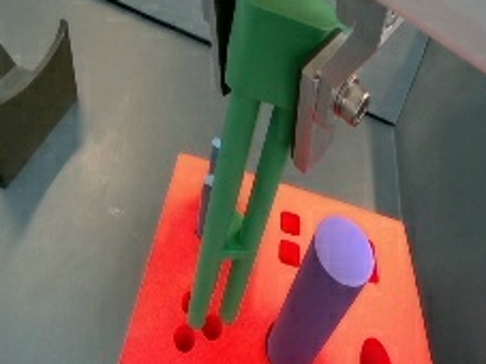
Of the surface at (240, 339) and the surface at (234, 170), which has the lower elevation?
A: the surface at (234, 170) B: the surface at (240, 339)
B
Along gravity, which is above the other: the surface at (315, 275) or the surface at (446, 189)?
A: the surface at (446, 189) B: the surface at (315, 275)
B
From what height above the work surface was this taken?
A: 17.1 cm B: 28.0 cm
B
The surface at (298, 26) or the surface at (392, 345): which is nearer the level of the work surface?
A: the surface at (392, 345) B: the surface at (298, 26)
A
